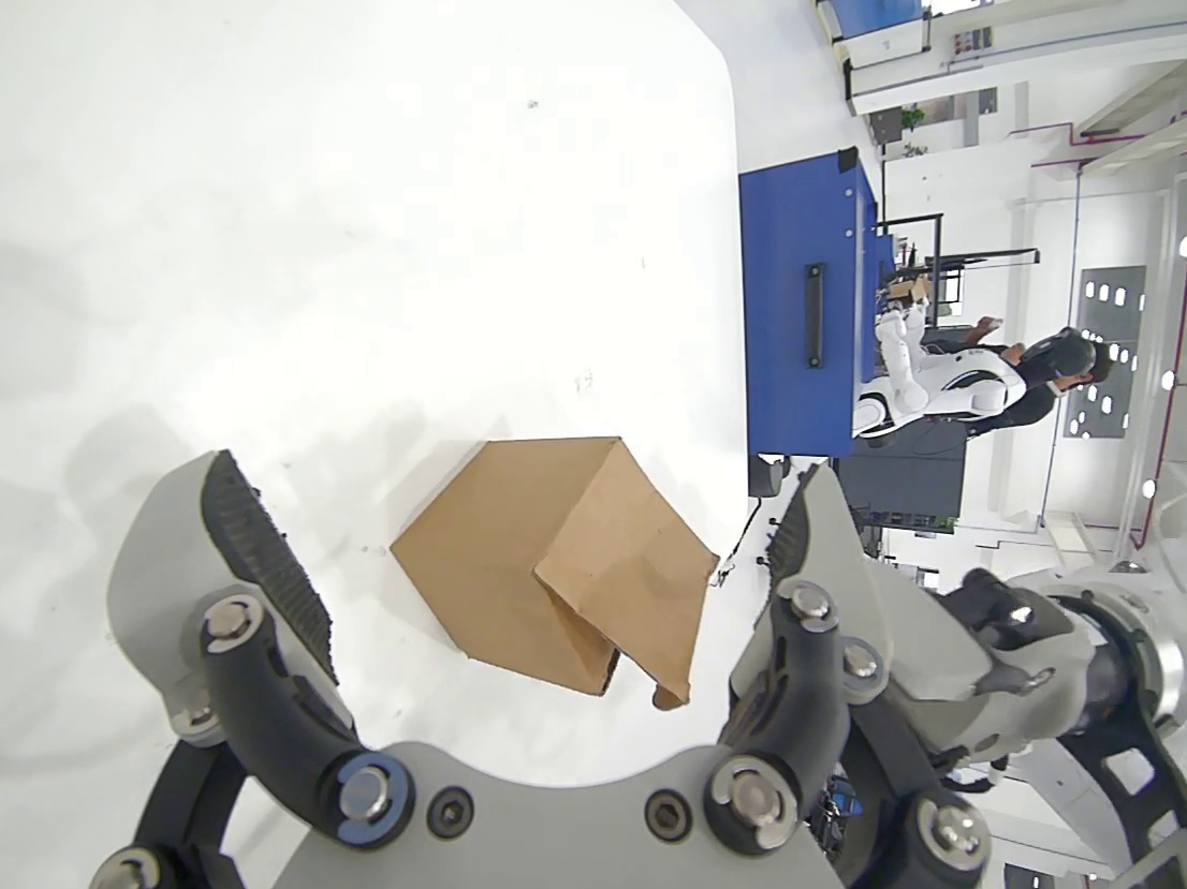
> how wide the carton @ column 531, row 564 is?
0.140 meters
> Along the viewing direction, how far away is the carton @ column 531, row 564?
0.182 meters
